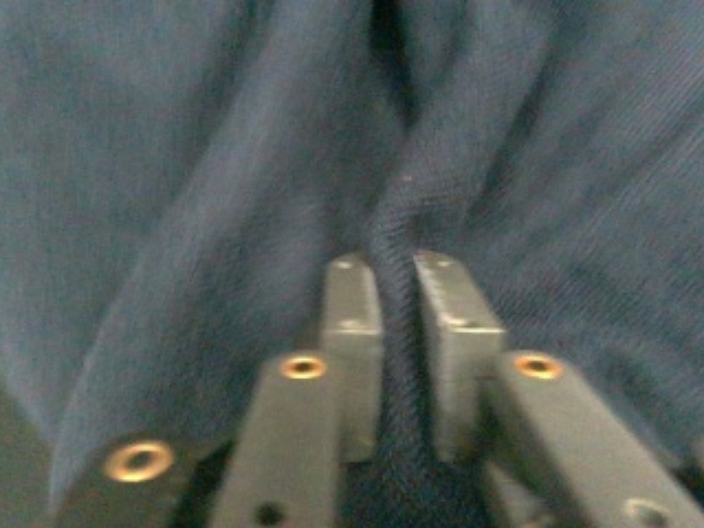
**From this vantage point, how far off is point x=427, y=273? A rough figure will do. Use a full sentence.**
From the viewpoint of this photo, point x=427, y=273 is 8 centimetres away.

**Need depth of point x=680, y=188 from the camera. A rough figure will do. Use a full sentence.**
Measured from the camera, point x=680, y=188 is 9 centimetres away.

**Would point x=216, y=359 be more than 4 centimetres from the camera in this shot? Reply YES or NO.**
YES

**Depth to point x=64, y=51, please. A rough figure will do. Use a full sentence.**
The estimated depth of point x=64, y=51 from the camera is 11 centimetres.

